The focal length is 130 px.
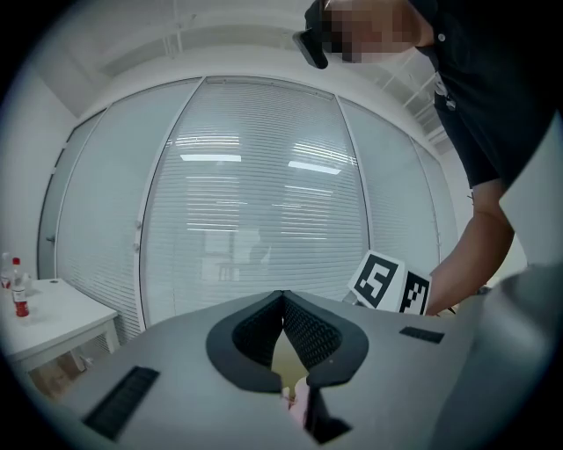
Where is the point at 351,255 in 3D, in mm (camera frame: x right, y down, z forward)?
(332, 141, 589)

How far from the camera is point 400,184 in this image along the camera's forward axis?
76.4 cm

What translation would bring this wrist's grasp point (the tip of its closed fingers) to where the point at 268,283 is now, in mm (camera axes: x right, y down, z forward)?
(-61, 176, 393)

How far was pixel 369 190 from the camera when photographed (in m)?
0.673

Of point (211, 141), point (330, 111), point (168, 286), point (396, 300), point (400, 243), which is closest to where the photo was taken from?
point (396, 300)

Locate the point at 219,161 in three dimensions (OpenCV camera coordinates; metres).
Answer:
(-0.290, -0.301, 0.546)

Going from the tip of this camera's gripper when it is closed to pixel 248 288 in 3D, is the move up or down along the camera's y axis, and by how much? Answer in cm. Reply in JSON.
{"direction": "down", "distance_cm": 19.4}

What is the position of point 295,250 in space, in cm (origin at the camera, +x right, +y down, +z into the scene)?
(5.4, 10.4, 54.4)

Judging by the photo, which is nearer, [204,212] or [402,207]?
[204,212]

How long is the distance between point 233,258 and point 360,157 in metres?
0.894

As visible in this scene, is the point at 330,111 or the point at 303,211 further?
the point at 330,111

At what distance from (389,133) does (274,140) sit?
3.738ft

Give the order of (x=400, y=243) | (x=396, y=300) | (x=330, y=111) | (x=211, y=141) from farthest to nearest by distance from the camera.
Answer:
1. (x=330, y=111)
2. (x=400, y=243)
3. (x=211, y=141)
4. (x=396, y=300)

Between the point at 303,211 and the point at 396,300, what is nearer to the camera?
the point at 396,300

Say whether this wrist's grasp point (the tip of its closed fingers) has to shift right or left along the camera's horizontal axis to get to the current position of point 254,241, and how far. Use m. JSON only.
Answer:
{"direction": "left", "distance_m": 0.118}

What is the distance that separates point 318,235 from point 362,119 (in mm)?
1066

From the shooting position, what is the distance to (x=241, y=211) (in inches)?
20.84

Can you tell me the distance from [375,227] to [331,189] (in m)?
0.323

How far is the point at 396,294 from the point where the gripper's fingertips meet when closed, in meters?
0.106

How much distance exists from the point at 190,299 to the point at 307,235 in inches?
21.98

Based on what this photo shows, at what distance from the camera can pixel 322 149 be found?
660 mm

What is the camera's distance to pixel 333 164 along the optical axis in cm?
65.6

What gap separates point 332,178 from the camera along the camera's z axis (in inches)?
25.10

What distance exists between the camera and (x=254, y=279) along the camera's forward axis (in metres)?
0.497

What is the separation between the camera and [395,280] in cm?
10.7

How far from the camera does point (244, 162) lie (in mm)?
567

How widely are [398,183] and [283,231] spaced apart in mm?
918
